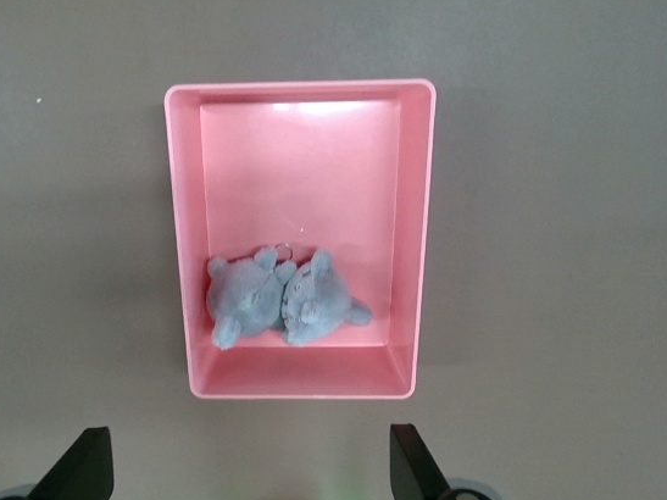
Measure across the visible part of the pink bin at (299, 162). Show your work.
Real size ≈ 24.3 cm
Edges: (177, 239), (426, 239)
Size in pixels = 426 - 177 = 249 px
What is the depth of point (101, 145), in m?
0.532
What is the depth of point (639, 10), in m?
0.468
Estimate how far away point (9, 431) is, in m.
0.657
